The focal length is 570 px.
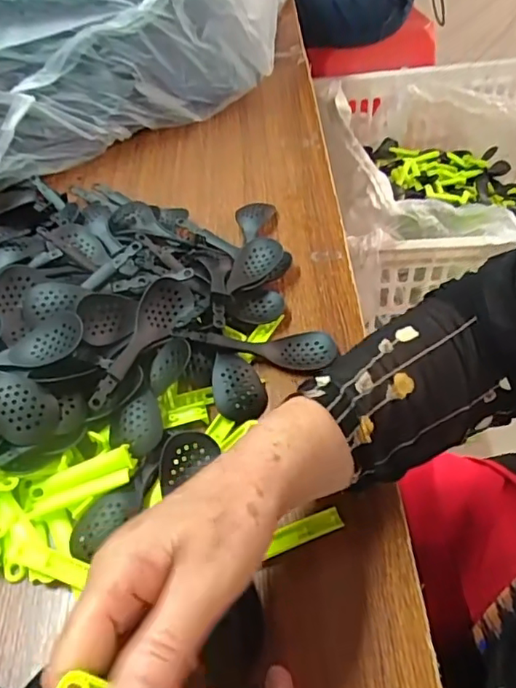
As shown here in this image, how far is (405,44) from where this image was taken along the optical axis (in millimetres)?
1369

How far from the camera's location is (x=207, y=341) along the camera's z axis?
1.473 feet

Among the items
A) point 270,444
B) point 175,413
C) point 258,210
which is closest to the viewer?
point 270,444

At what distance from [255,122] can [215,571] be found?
0.600 metres

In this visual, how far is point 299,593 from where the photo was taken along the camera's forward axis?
346mm

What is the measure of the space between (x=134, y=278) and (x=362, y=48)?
42.92 inches

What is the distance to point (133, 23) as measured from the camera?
22.28 inches

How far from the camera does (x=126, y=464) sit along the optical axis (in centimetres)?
38.8

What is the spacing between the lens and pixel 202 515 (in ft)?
0.834

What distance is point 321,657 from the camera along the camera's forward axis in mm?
324

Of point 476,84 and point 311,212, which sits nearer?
point 311,212

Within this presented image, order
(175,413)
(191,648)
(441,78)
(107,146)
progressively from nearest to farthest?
(191,648) → (175,413) → (107,146) → (441,78)

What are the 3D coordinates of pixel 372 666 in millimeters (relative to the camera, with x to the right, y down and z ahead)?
(64, 181, 319)

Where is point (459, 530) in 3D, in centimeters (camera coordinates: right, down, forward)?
(16.4, 15.2, 46.4)

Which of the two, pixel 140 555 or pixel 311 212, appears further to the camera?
pixel 311 212

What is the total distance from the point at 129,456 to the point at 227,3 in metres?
0.501

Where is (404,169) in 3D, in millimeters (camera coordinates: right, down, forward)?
(326, -389, 1272)

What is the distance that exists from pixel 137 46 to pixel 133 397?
0.396m

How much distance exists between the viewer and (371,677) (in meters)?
0.315

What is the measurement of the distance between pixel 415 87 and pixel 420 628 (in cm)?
125.9

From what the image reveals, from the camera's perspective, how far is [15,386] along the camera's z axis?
0.392 m

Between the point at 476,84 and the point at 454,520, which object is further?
the point at 476,84

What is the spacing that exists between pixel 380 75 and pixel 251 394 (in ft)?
3.694
